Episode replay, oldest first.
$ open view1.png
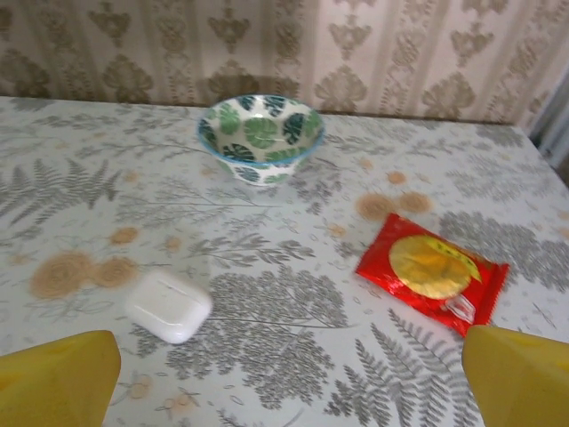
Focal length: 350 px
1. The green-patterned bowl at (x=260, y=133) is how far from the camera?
15.3 in
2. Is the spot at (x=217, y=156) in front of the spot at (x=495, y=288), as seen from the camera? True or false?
false
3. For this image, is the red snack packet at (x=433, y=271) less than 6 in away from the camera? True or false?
false
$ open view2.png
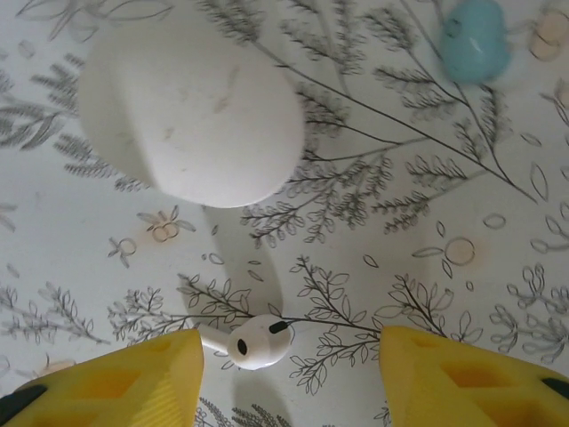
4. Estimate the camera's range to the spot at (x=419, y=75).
4.1 in
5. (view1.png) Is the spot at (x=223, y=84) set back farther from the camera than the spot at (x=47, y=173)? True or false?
true
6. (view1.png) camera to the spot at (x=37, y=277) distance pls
10.8 in
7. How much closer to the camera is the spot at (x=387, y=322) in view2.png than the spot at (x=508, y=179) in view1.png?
10.5 in
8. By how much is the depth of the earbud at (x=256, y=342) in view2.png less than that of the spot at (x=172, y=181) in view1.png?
10.1 in
